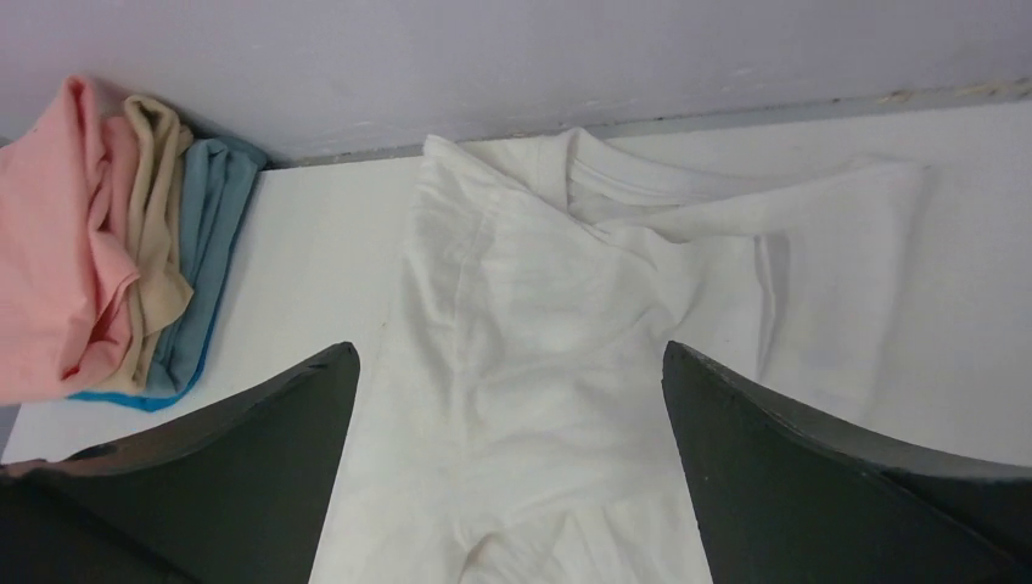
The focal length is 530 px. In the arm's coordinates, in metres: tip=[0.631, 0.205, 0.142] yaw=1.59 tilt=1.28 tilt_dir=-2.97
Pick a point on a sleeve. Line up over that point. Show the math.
Sleeve: at (548, 304)
Spot straight below the gripper: (623, 408)
Offset right in the picture ≈ -0.037 m
Offset up in the picture ≈ 0.058 m
Picture right, in the arm's axes = (cos(yaw), sin(yaw)) = (cos(1.59), sin(1.59)) = (-0.019, 1.000)
Picture up, in the arm's axes = (-sin(yaw), cos(yaw)) = (-1.000, -0.019)
Move = offset right × picture right + offset up × picture up = -0.037 × (-0.019, 1.000) + 0.058 × (-1.000, -0.019) = (-0.057, -0.038) m
Goal = tip + move = (0.631, 0.205) + (-0.057, -0.038) = (0.574, 0.167) m
Length of the move = √((-0.057)² + (-0.038)²) = 0.069 m
Lined up already (within 0.02 m)? 0.069 ≥ 0.02, so no
